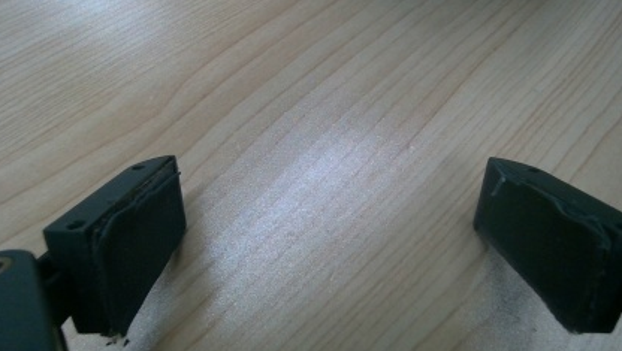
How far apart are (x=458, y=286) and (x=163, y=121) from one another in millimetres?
108

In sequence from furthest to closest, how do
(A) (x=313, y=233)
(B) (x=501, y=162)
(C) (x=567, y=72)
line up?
(C) (x=567, y=72)
(A) (x=313, y=233)
(B) (x=501, y=162)

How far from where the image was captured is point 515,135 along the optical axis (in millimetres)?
114

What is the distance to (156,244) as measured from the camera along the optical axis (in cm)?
7.6

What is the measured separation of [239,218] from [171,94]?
2.15 inches

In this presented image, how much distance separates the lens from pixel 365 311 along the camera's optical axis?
0.09 m

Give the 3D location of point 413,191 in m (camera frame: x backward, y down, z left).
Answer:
(-0.104, 0.005, -0.033)

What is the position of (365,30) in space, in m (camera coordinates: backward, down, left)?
(-0.132, -0.059, -0.022)

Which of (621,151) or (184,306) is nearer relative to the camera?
(184,306)

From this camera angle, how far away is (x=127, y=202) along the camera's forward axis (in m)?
0.07

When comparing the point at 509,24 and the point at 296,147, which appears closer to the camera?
the point at 296,147

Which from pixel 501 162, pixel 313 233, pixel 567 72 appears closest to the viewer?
pixel 501 162

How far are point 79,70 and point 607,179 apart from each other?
0.625ft

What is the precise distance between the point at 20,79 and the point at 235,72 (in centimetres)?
7.9

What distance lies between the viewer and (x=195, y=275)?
0.09 meters

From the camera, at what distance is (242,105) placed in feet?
0.38

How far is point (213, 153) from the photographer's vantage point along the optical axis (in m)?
0.11

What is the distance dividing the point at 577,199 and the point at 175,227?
0.297ft

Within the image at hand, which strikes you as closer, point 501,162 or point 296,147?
point 501,162

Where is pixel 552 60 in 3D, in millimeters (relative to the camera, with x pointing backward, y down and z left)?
(-128, -46, -96)

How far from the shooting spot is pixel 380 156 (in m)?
0.11

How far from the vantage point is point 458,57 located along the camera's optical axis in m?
0.13

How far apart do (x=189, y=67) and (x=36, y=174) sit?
2.42 inches
